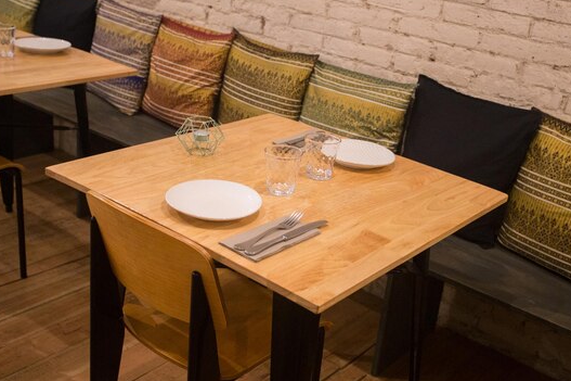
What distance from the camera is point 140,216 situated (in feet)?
5.29

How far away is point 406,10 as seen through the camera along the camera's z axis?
2955 millimetres

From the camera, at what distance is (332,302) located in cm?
149

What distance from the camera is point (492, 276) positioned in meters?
2.44

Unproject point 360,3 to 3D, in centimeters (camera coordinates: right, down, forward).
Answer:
(32, -79, 309)

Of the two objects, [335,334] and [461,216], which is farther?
[335,334]

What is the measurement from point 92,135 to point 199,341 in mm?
2268

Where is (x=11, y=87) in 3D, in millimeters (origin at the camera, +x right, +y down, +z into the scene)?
(-973, -366, 2598)

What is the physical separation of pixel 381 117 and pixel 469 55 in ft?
1.35

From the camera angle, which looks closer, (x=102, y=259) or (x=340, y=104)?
(x=102, y=259)

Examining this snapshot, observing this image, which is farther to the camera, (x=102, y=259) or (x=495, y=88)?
(x=495, y=88)

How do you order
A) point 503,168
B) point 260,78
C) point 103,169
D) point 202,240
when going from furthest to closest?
point 260,78 > point 503,168 > point 103,169 > point 202,240

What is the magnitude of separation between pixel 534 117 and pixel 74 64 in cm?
182

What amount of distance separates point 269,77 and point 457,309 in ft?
4.19

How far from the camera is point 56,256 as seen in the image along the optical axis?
3.15m

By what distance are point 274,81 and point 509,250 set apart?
1251 mm

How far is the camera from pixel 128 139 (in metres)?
3.31

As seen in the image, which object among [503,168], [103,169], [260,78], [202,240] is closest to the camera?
[202,240]

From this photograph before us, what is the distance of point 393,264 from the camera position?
1.67 metres

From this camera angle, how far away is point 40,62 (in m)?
2.98

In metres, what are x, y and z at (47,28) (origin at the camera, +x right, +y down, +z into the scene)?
(-1.31, -0.89, 4.01)

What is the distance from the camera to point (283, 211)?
1881mm

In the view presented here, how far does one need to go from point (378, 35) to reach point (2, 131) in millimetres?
1746
